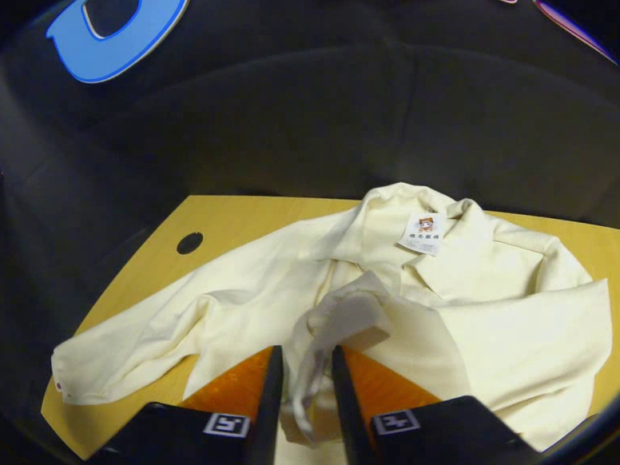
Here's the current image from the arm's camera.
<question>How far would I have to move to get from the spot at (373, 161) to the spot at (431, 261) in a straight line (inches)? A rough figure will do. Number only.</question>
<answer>6</answer>
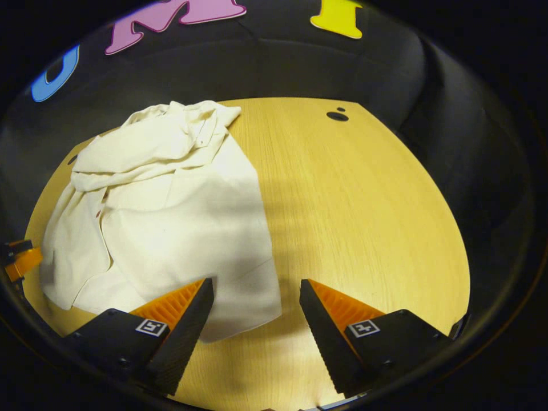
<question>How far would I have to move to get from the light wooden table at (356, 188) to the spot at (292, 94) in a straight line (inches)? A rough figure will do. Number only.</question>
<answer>16</answer>
